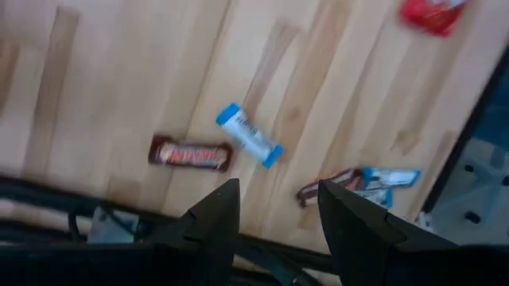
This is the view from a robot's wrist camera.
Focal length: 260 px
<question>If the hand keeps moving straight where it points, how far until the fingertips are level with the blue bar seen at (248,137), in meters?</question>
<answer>about 0.198 meters</answer>
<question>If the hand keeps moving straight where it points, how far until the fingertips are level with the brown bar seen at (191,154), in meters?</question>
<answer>about 0.183 meters</answer>
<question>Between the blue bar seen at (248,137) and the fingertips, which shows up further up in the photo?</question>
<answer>the blue bar seen at (248,137)</answer>
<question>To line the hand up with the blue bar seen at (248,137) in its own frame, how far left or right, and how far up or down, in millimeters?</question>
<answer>left: 21 millimeters / down: 41 millimeters</answer>
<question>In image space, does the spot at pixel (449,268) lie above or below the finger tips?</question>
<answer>below</answer>
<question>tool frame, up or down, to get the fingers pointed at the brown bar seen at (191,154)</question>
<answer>down</answer>
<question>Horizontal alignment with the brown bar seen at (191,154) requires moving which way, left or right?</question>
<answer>left</answer>
